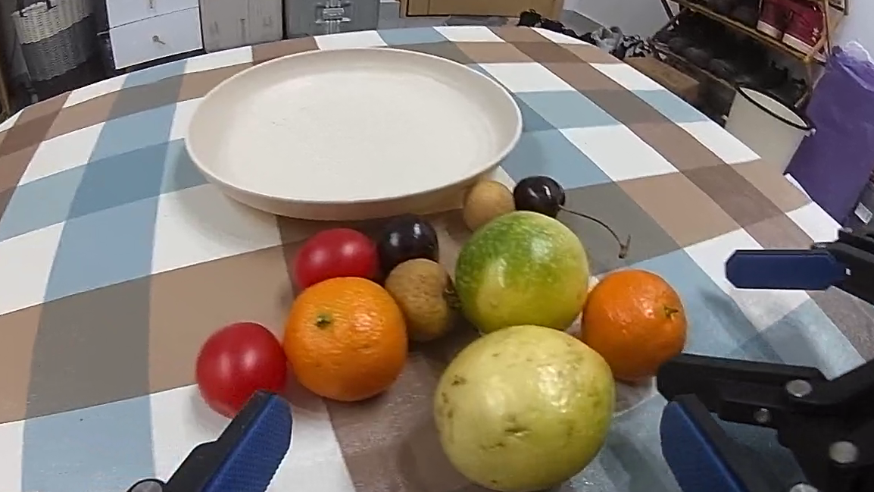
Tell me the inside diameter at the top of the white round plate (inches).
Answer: approx. 7 inches
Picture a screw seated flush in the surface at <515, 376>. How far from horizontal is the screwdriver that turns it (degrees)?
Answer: approx. 74 degrees
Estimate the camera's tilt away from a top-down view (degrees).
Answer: approx. 48 degrees
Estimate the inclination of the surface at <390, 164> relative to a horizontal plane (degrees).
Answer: approx. 0 degrees
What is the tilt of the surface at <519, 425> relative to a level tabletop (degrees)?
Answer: approx. 40 degrees
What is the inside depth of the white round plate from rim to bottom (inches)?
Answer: approx. 1 inch
